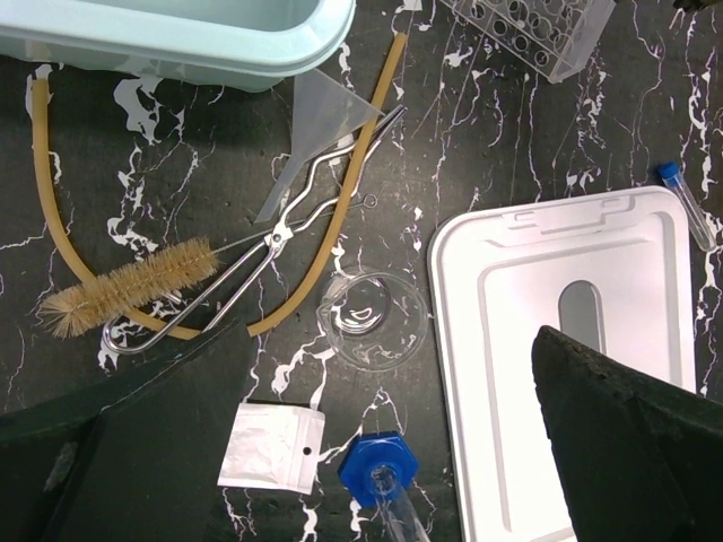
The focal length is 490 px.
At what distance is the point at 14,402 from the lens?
12.09 inches

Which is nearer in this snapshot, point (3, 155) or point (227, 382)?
point (227, 382)

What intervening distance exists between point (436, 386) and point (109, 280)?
8.90 inches

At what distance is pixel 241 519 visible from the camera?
0.34m

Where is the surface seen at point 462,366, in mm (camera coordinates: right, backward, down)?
(73, -345, 68)

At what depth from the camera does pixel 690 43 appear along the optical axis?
36.7 cm

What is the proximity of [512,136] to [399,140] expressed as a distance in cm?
8.5

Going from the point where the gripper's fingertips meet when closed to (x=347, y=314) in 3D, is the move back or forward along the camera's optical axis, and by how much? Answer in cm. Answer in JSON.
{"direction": "forward", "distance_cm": 19.0}

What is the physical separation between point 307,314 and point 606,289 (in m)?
0.22

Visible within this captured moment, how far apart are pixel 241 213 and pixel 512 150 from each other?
7.69 inches

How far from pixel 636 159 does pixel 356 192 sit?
22.5cm

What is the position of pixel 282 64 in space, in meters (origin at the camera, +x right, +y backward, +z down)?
(-0.028, -0.178, -0.074)

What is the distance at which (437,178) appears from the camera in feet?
1.12

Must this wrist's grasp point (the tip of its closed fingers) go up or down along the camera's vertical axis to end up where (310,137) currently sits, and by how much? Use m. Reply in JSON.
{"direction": "up", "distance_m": 0.101}

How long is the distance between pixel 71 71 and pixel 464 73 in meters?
0.24

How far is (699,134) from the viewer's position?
377mm

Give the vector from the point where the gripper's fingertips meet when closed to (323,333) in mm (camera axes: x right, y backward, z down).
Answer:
(-33, -188, 24)

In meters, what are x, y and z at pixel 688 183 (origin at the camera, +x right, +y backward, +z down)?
(0.268, -0.380, -0.072)

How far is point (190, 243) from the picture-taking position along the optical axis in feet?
0.99

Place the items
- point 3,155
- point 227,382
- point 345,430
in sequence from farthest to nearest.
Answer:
1. point 345,430
2. point 3,155
3. point 227,382

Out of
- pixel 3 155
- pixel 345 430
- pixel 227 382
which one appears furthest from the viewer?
pixel 345 430

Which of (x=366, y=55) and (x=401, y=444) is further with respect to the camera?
(x=401, y=444)

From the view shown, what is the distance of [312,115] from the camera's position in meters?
0.30

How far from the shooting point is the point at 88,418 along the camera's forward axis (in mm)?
80

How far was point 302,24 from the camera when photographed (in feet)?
0.57

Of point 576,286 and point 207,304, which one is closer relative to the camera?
point 207,304

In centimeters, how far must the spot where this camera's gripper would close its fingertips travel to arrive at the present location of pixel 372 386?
20.8
